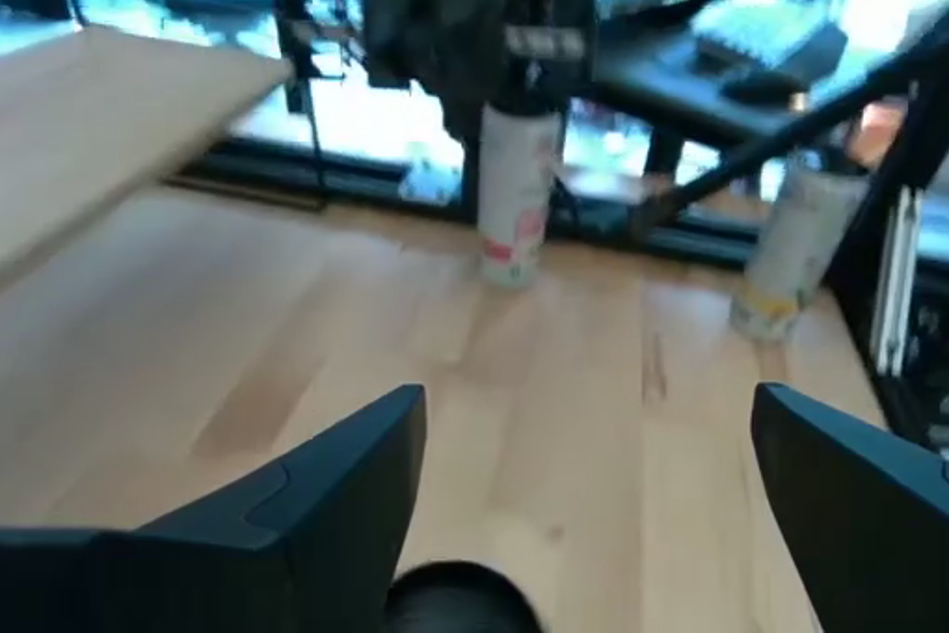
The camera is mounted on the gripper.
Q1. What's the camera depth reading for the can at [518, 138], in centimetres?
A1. 43.3 cm

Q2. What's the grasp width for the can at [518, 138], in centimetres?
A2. 5.5 cm

